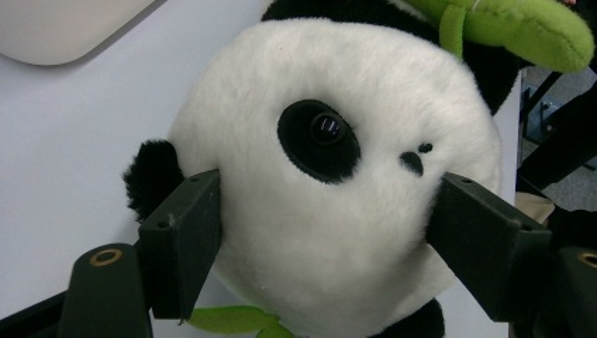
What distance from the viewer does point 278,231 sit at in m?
0.10

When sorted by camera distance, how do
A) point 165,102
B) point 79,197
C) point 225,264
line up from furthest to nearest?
point 165,102
point 79,197
point 225,264

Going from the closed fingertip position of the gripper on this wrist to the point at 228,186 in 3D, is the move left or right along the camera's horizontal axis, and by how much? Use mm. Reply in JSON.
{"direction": "left", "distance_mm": 32}

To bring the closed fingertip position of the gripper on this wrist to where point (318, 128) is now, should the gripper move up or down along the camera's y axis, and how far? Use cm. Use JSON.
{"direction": "up", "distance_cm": 2.0}

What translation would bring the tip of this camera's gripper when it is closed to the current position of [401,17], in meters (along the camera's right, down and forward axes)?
(0.040, -0.081, 0.033)

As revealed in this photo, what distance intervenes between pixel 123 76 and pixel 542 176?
1.919 feet

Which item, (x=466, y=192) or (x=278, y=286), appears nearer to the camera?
(x=466, y=192)

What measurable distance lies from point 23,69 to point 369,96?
23.4cm

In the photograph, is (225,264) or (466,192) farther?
(225,264)

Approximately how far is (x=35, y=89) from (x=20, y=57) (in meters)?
0.02

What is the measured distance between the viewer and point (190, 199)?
77 millimetres

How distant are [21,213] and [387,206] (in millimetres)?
187

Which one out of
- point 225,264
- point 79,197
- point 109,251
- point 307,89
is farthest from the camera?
point 79,197

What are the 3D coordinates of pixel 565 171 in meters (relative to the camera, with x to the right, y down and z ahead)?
(0.406, 0.002, 0.461)

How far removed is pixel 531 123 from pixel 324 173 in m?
1.50

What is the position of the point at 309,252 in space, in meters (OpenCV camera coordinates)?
(0.003, 0.025, 0.093)

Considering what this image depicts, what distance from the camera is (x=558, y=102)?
52.58 inches

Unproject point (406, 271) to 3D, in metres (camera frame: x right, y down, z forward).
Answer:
(0.034, 0.032, 0.096)

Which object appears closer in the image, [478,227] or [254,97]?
[478,227]

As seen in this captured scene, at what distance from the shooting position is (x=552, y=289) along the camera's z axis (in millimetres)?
61

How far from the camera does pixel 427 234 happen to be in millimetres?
95

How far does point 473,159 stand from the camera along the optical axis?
9.3cm

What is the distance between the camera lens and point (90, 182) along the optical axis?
174mm

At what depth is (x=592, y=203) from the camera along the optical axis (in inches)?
44.69

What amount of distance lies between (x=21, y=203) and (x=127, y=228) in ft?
0.19

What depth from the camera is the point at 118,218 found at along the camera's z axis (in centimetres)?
16.8

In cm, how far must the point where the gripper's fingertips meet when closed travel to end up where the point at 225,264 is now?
4.7
